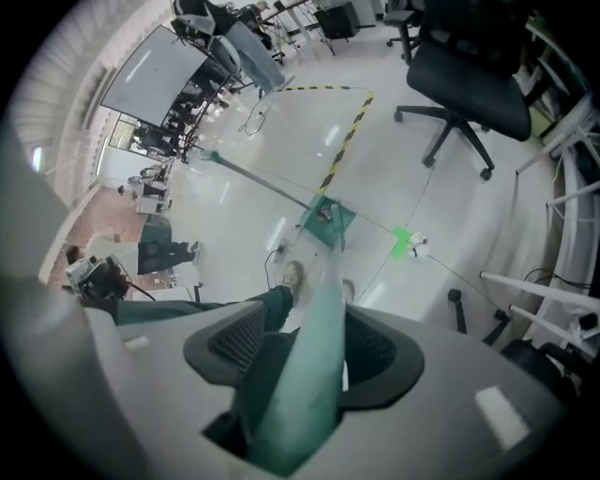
Between the point at (x=260, y=192) and the point at (x=305, y=279), the one lying at greater depth is the point at (x=260, y=192).
The image puts the point at (x=174, y=204) at a depth of 2.6 m.
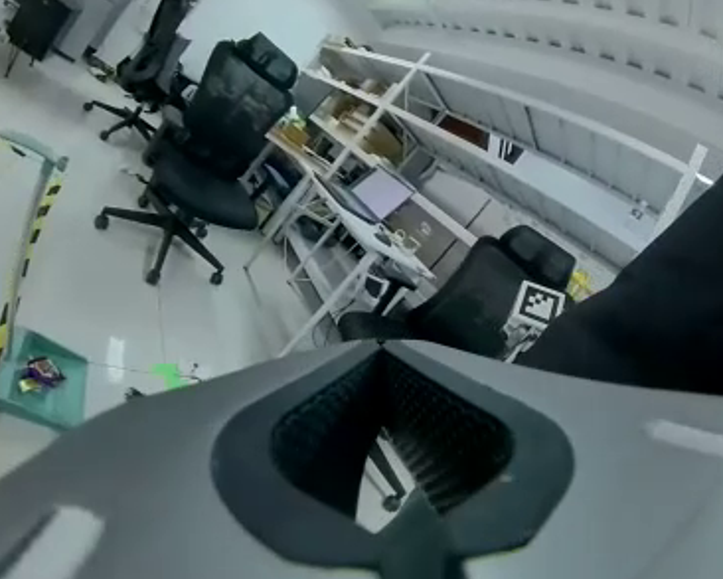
Between the point at (x=162, y=26) and the point at (x=467, y=131), the one lying at greater depth is the point at (x=467, y=131).
The image puts the point at (x=492, y=257) at a depth of 1.3 m.
